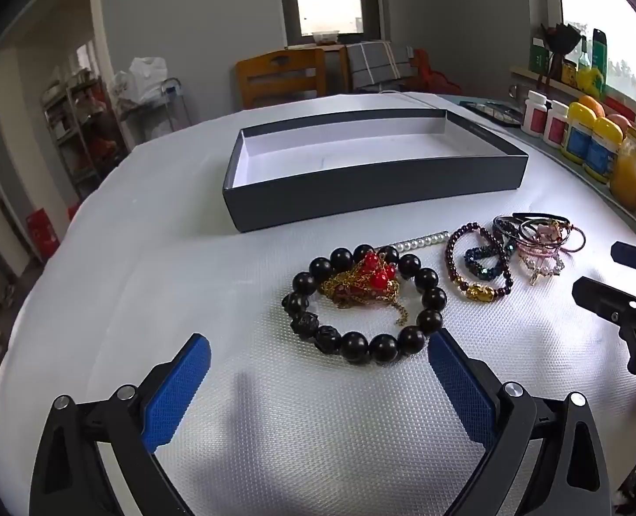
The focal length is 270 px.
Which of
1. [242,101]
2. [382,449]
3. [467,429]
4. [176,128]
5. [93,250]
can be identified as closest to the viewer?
[467,429]

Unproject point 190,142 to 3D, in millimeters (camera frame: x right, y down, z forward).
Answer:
(-247, -224, 445)

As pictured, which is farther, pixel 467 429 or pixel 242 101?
pixel 242 101

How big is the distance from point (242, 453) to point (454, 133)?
1.360 ft

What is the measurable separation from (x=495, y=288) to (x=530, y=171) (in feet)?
0.785

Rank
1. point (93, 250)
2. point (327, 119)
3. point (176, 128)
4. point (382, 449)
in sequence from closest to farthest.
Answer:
point (382, 449), point (93, 250), point (327, 119), point (176, 128)

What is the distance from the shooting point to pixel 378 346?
12.0 cm

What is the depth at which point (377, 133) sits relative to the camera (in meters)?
0.333

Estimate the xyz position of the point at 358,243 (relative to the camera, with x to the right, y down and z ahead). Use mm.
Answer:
(29, -11, 190)

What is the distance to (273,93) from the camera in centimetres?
108.6

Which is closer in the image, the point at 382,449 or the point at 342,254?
the point at 382,449

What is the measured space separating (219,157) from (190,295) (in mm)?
256

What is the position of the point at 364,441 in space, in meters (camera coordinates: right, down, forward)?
(0.020, 0.081, 0.098)

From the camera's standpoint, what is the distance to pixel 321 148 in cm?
31.9

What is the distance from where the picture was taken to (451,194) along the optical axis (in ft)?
0.721

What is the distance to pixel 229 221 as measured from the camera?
0.227 m

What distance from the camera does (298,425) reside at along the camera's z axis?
106 millimetres

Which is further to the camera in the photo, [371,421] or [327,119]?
[327,119]

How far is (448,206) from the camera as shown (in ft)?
0.698

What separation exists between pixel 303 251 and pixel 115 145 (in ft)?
9.288

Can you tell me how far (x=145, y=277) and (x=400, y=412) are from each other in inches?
8.06

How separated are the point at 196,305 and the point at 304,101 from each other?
0.569m

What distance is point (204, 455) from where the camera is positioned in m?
0.095
